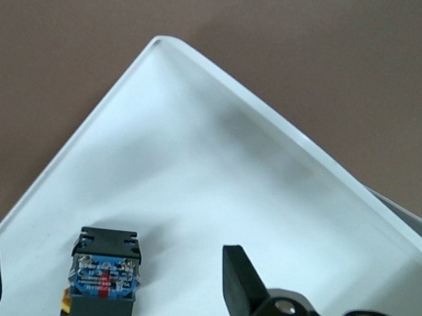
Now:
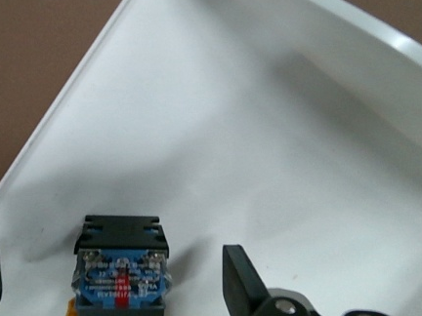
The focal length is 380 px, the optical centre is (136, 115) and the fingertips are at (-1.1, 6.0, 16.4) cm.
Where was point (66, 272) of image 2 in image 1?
[65, 268]
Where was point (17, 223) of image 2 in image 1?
[29, 228]
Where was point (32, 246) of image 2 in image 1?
[39, 246]
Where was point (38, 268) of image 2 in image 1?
[43, 263]
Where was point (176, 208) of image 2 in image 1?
[149, 226]
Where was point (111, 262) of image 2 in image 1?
[98, 264]
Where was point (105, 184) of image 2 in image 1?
[98, 204]
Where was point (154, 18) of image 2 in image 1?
[145, 85]
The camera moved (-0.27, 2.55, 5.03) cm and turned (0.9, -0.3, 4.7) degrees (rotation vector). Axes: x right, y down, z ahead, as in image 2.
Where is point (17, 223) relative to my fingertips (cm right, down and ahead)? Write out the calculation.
Same point in image 1: (29, 228)
Lens distortion: small
Corrected for the turn = (29, 228) rotated by (-0.9, 0.3, -4.7) degrees = (41, 243)
Parallax in x = 41 - 17 = 24 px
Pixels from centre = 41 - 136 = -95 px
Depth = (focal length * move right - pixels from centre * move ahead) / parallax = (380 * (-0.27) - (-95) * 5.03) / 24 = (-102.6 - (-477.85)) / 24 = 375.25 / 24 = 15.6 cm
Right of the camera = (x - centre x) * depth / focal length = (17 - 136) * 15.6 / 380 = -4.9 cm
Down from the camera = (y - centre y) * depth / focal length = (223 - 115) * 15.6 / 380 = 4.4 cm
Offset = (right, down, depth) - fingertips = (-4.9, 4.4, 15.6) - (-1.1, 6.0, 16.4) = (-3.8, -1.6, -0.8) cm
Between the fingers? maybe
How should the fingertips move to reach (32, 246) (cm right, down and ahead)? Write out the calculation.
Same point in image 1: (39, 246)
Lens distortion: small
Corrected for the turn = (39, 246) rotated by (-0.9, 0.3, -4.7) degrees = (52, 260)
Parallax in x = 52 - 32 = 20 px
Pixels from centre = 52 - 136 = -84 px
Depth = (focal length * move right - pixels from centre * move ahead) / parallax = (380 * (-0.27) - (-84) * 5.03) / 20 = (-102.6 - (-422.52)) / 20 = 319.92 / 20 = 16.0 cm
Right of the camera = (x - centre x) * depth / focal length = (32 - 136) * 16.0 / 380 = -4.4 cm
Down from the camera = (y - centre y) * depth / focal length = (246 - 115) * 16.0 / 380 = 5.5 cm
Offset = (right, down, depth) - fingertips = (-4.4, 5.5, 16.0) - (-1.1, 6.0, 16.4) = (-3.3, -0.5, -0.4) cm
Between the fingers? maybe
